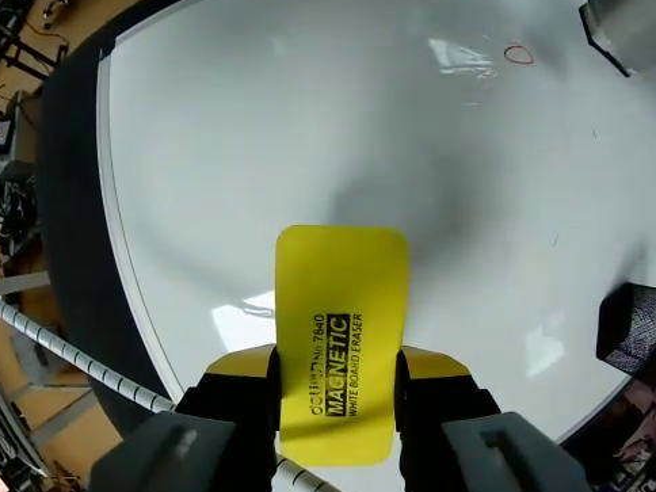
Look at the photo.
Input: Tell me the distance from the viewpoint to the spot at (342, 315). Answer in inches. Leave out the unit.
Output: 3.7
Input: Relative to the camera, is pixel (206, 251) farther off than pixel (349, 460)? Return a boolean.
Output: True
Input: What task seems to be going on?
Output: Wiping marks off a whiteboard
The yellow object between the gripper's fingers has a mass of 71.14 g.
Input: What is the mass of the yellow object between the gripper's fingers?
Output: 71.14 g
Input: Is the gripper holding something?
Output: Yes, it is.
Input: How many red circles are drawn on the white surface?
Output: One
